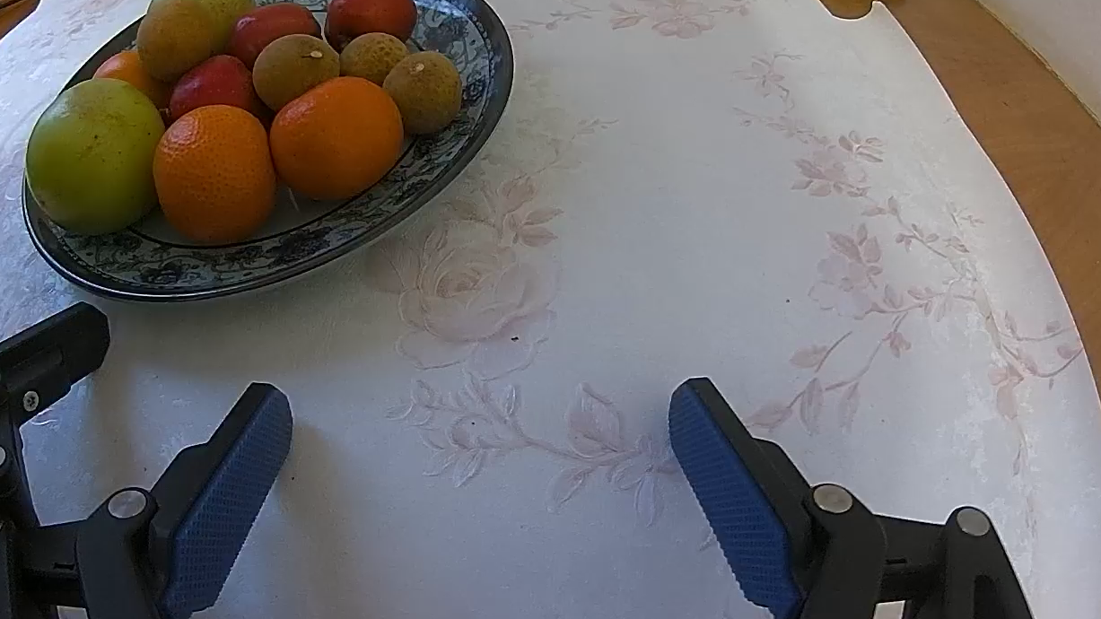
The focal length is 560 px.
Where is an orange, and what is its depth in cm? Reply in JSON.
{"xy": [338, 136], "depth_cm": 13.1}
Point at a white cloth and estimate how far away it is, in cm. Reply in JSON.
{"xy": [483, 594], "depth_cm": 9.5}
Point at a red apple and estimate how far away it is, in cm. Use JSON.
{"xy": [219, 80], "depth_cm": 14.8}
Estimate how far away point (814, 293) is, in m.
0.135
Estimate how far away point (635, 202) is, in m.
0.159
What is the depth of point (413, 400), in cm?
12.2
